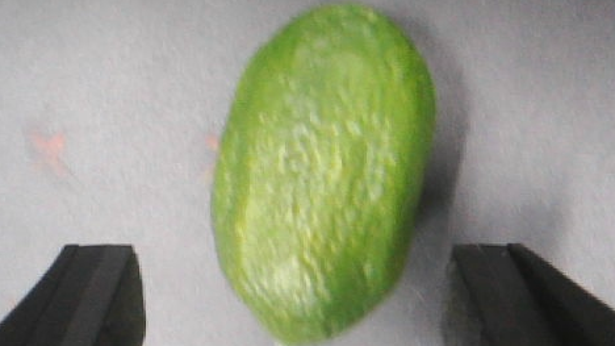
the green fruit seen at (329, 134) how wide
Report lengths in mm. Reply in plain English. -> The green fruit seen at (329, 134) measures 48 millimeters across.
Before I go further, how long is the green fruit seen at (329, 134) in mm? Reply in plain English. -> The longest visible dimension of the green fruit seen at (329, 134) is 81 millimeters.
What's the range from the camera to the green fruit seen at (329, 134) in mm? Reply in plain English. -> The depth of the green fruit seen at (329, 134) is 137 millimeters.
